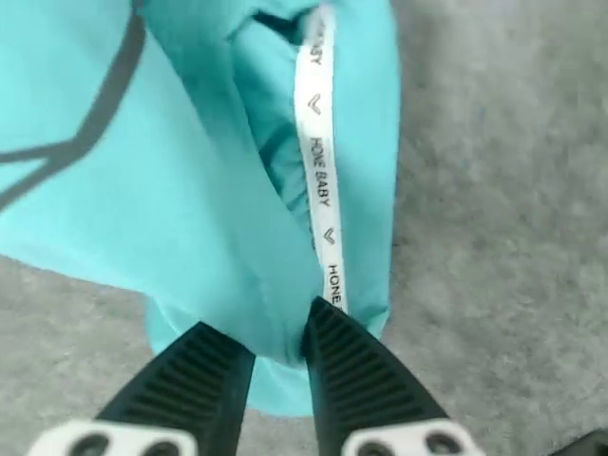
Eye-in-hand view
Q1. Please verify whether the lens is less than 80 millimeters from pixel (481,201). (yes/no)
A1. No

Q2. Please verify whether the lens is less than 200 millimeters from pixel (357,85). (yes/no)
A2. Yes

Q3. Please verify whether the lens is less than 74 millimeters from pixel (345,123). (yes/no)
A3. No

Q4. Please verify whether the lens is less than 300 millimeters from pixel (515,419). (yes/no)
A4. Yes

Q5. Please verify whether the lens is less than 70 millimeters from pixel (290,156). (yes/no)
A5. No

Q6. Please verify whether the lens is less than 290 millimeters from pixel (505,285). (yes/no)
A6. Yes

